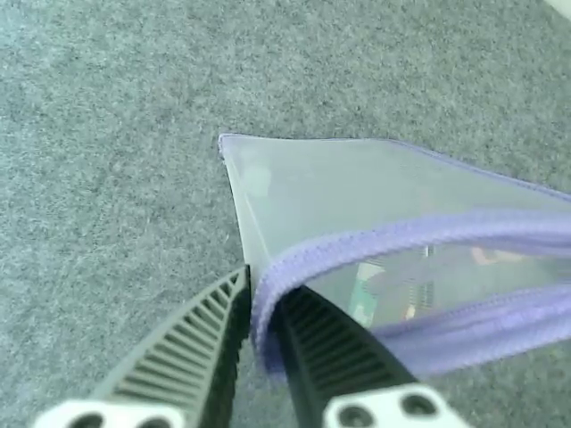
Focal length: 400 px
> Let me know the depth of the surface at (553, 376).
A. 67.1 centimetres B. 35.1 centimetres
B. 35.1 centimetres
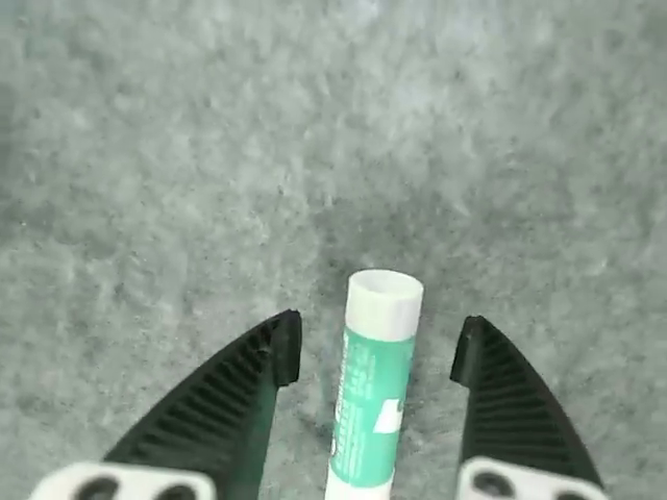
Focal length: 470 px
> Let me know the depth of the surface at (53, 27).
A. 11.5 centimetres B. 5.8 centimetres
A. 11.5 centimetres
